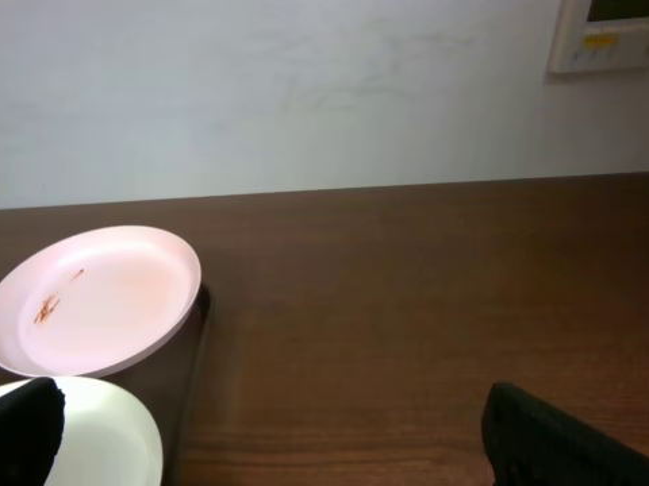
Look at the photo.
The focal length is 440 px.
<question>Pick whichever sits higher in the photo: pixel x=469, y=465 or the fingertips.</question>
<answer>the fingertips</answer>
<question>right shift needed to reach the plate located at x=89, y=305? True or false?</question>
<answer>false</answer>
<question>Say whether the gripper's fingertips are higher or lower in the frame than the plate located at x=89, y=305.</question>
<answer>lower</answer>
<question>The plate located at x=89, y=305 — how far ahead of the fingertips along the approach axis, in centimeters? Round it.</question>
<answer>27</answer>
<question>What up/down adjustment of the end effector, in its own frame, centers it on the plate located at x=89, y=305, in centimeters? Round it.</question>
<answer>15 down</answer>
